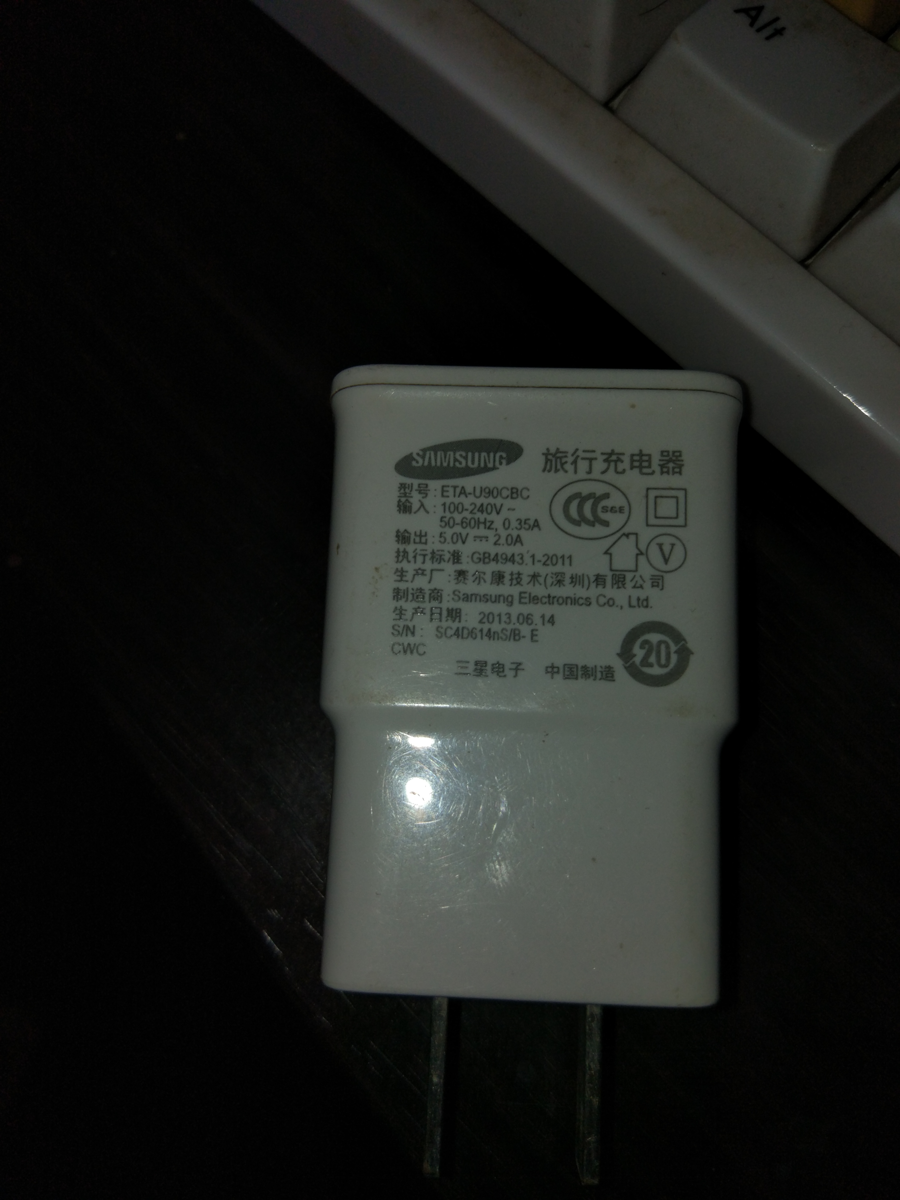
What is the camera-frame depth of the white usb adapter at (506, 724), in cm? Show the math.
Edges: (534, 369), (526, 1000)
Real size across the line of sight ≈ 5.6 cm
Apparent size = sqrt((534 - 526)^2 + (1000 - 369)^2) = 631 px
Focal length ≈ 970 px
Depth = focal length * real size / apparent size = 970 * 5.6 / 631 = 8.6 cm
